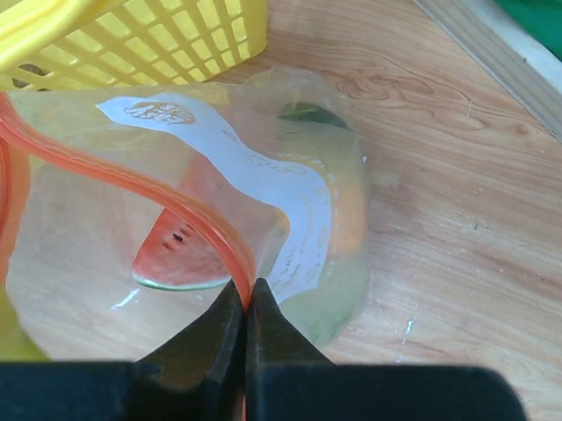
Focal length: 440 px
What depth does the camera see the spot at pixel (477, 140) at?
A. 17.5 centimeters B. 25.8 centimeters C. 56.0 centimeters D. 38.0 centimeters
D
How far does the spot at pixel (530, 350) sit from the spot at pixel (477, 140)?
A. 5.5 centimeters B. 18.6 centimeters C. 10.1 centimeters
B
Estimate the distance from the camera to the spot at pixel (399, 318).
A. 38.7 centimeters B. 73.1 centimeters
A
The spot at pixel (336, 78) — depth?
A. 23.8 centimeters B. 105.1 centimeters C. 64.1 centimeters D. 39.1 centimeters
D
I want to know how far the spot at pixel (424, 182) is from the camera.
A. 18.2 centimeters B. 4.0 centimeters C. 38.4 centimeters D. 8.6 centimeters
C
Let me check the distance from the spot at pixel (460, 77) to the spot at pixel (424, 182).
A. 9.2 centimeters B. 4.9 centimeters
A
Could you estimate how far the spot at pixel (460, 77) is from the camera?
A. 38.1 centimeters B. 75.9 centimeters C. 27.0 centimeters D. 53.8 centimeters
A
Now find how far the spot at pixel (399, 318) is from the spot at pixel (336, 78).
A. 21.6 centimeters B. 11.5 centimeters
A
